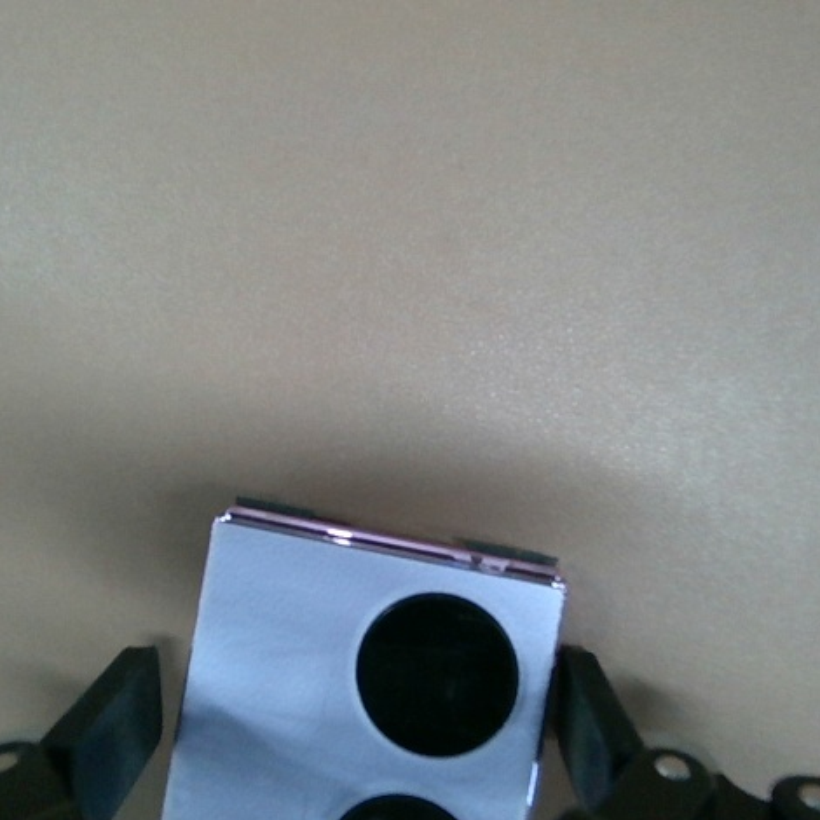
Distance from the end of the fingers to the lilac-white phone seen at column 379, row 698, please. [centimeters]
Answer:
3.2
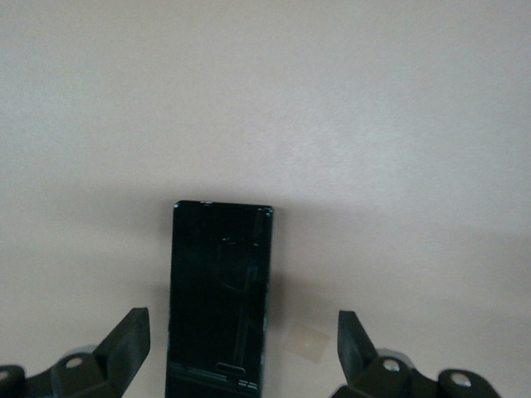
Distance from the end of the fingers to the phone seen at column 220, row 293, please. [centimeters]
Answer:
5.9
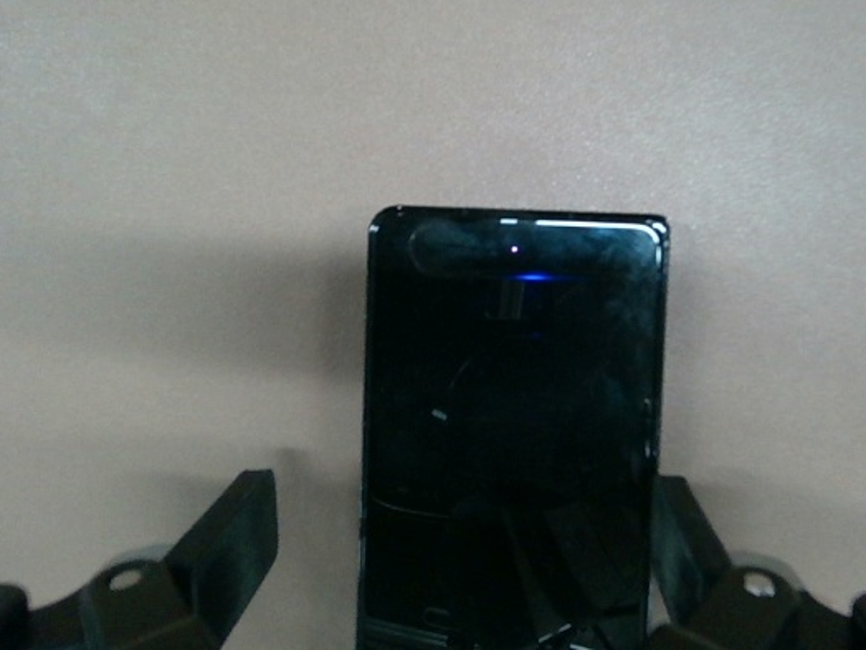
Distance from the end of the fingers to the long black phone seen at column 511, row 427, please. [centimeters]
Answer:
3.4
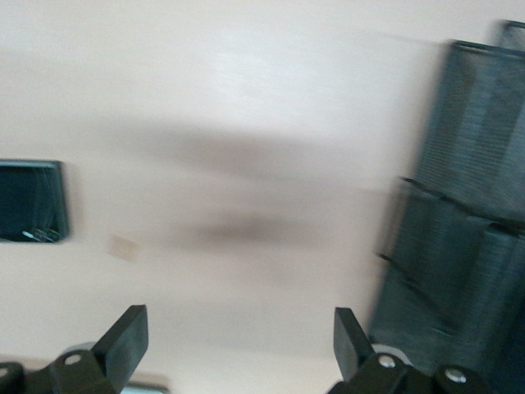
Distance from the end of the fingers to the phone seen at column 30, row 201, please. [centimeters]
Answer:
27.6
